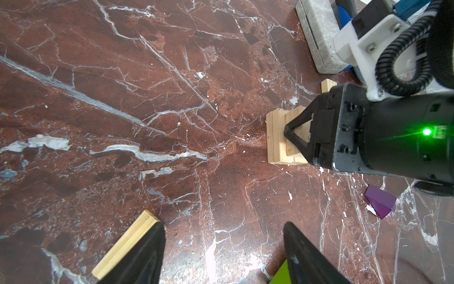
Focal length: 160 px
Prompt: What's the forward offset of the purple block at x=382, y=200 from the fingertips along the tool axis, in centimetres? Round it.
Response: 15 cm

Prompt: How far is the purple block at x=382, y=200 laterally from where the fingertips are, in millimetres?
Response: right 291 mm

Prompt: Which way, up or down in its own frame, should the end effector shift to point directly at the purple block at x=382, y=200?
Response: down

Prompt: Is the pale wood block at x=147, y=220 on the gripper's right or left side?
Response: left

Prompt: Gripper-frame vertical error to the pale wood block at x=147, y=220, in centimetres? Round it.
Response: down 5 cm

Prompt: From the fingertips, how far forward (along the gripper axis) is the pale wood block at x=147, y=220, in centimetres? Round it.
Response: 5 cm

